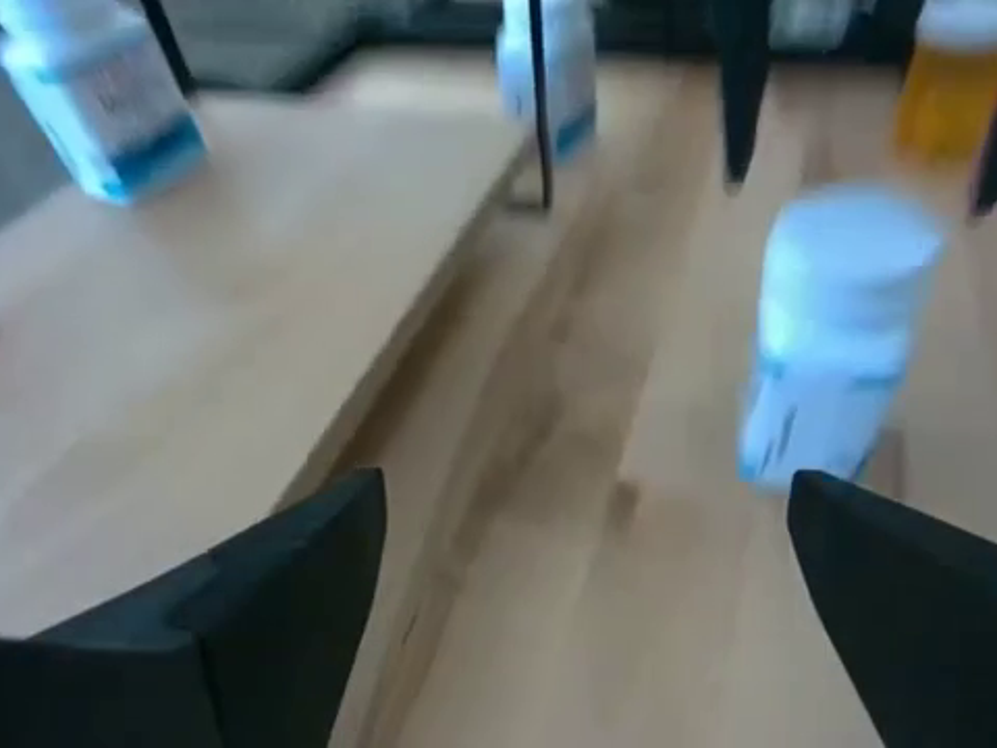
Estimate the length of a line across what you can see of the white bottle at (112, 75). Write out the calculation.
Real span ≈ 5.4 cm
Edges: (35, 114), (161, 51)
Span in pixels = √((161 − 35)² + (114 − 51)²) = 141 px
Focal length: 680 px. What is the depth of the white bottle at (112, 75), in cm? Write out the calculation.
Depth = focal length × real span ÷ span in pixels = 680 × 5.4 ÷ 141 = 26.0 cm
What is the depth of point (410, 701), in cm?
18.0
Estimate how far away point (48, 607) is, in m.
0.159
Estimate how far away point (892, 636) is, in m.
0.080
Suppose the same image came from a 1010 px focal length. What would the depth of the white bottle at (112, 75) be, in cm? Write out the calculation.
Depth = focal length × real span ÷ span in pixels = 1010 × 5.4 ÷ 141 = 38.7 cm
